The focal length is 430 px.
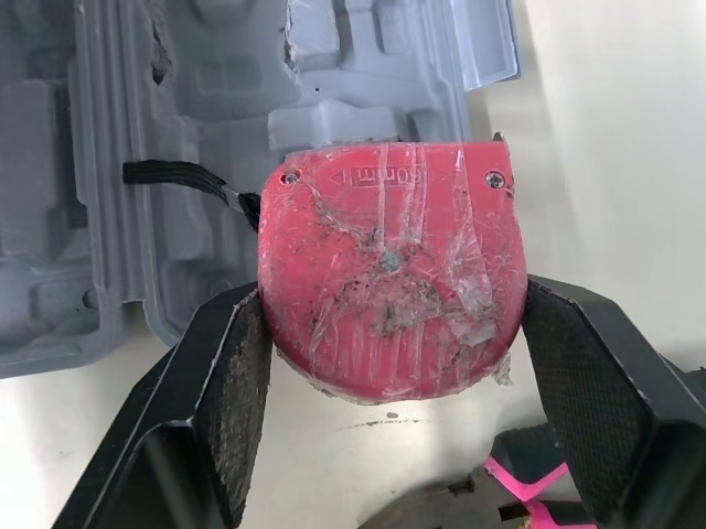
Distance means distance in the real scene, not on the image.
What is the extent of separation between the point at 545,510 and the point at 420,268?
12.2 centimetres

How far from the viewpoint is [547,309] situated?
0.09m

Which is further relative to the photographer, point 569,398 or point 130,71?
point 130,71

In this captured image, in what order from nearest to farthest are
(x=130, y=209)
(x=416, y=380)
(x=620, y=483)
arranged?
1. (x=620, y=483)
2. (x=416, y=380)
3. (x=130, y=209)

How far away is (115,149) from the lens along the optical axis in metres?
0.15

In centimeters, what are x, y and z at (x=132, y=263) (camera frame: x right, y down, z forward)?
(-7.7, 0.0, 15.1)

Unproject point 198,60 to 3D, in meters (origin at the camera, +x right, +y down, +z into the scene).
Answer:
(-0.061, -0.080, 0.168)

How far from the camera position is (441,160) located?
98 mm

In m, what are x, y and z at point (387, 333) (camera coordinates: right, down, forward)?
(0.007, 0.014, 0.088)

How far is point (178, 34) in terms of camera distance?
168mm

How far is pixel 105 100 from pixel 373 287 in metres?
0.13

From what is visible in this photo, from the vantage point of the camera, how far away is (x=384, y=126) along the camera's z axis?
0.16 meters

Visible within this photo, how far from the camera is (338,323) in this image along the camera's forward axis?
0.290ft

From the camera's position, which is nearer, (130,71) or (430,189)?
(430,189)

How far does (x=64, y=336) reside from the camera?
146 millimetres

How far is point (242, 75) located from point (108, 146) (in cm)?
5.6

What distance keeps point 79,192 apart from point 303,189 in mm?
105

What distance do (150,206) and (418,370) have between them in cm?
11.5

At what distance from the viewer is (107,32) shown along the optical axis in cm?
15.7

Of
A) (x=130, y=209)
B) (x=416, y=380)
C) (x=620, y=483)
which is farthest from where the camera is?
(x=130, y=209)

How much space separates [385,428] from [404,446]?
10 millimetres

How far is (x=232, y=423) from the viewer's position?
0.07 m

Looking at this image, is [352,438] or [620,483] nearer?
[620,483]
